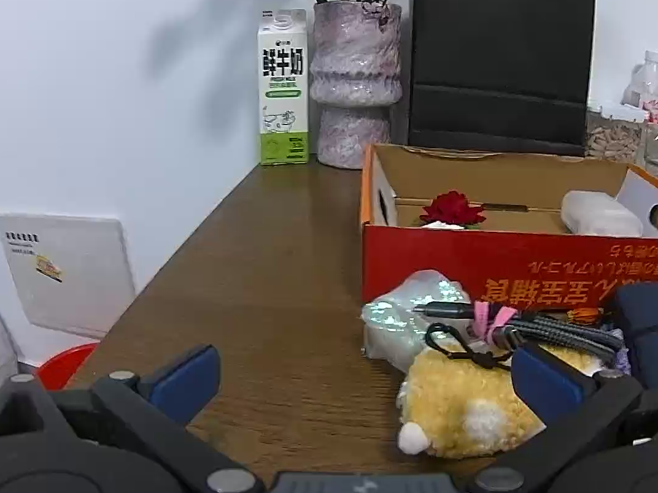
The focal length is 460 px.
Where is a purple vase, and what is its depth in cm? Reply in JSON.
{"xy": [355, 71], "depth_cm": 59.9}
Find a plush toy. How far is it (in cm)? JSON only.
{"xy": [461, 409], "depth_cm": 19.6}
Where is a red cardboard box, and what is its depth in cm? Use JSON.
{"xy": [522, 259], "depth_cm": 31.1}
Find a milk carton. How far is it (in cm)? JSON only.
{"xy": [283, 54], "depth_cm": 62.6}
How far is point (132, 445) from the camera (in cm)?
7.1
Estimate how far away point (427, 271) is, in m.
0.275
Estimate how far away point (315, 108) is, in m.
0.690
